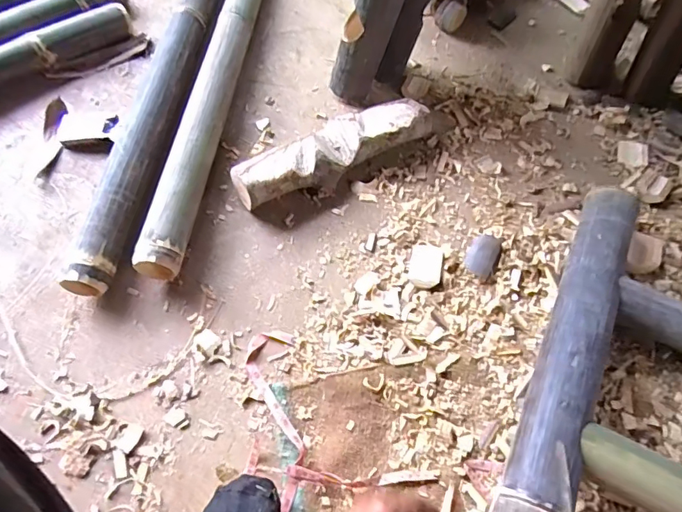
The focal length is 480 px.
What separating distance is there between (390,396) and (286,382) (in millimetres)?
135

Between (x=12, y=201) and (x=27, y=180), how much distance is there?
0.137 ft

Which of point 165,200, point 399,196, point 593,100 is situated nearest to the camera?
point 165,200

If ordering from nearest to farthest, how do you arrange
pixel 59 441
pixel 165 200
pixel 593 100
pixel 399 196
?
1. pixel 59 441
2. pixel 165 200
3. pixel 399 196
4. pixel 593 100

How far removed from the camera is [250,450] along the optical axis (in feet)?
1.941

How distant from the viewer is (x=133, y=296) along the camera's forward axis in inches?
26.98

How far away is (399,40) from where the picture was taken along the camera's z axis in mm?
811

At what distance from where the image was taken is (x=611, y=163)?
0.797m

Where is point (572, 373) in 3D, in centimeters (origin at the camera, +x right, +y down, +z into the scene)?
(25.3, 12.9, 53.2)

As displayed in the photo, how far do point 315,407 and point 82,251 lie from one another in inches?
14.73

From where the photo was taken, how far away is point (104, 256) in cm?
65.9

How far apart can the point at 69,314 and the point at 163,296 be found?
0.430 ft

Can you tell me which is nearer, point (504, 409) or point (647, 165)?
point (504, 409)

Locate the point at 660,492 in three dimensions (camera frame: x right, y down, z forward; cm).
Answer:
(31.0, 22.9, 47.3)

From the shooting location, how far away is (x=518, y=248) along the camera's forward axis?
2.366 ft

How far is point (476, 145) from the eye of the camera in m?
0.814

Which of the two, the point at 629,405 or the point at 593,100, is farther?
the point at 593,100

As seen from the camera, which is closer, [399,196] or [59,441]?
[59,441]

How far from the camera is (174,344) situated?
0.655 metres

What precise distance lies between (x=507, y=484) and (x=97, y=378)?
20.18 inches

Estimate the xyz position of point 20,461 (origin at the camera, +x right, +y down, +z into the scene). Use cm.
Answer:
(-23.6, 15.1, 35.2)

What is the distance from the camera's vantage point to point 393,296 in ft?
2.271

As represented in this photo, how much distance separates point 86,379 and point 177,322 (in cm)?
13.4
